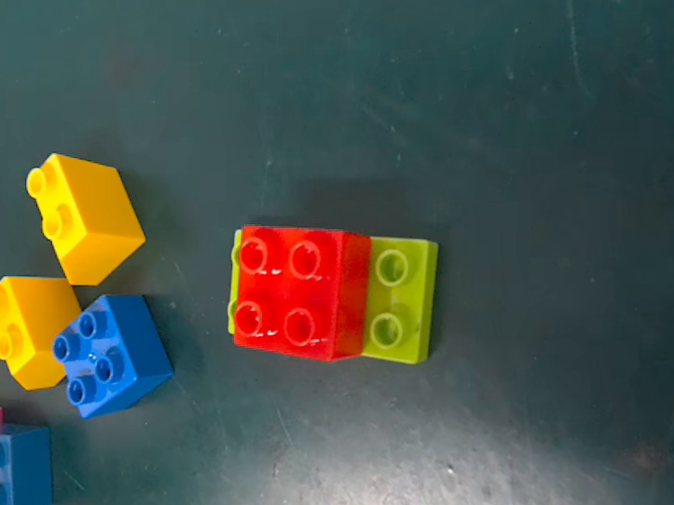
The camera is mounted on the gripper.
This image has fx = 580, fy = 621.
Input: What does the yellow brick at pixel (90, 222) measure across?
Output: 33 millimeters, roughly.
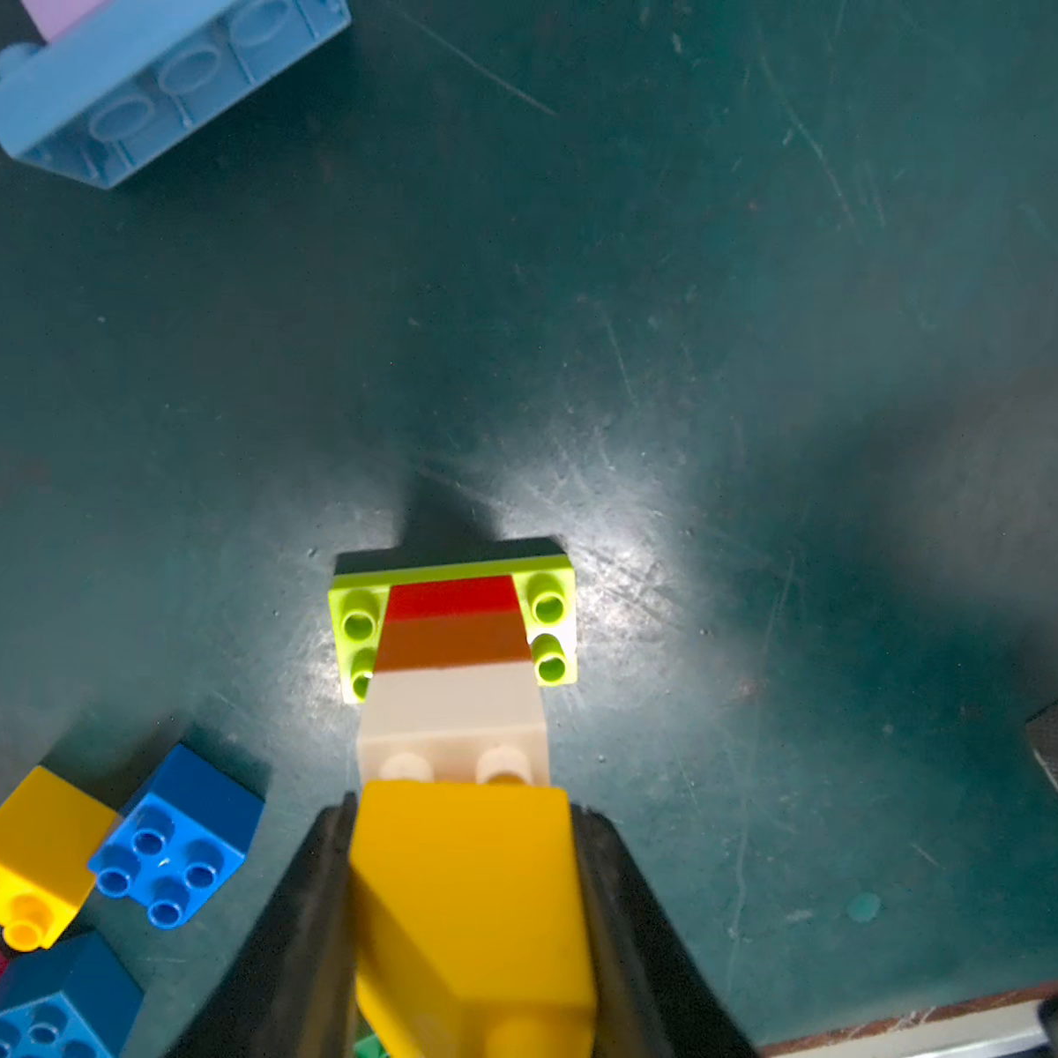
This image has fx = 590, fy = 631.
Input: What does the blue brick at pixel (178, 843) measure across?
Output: 33 millimeters, roughly.
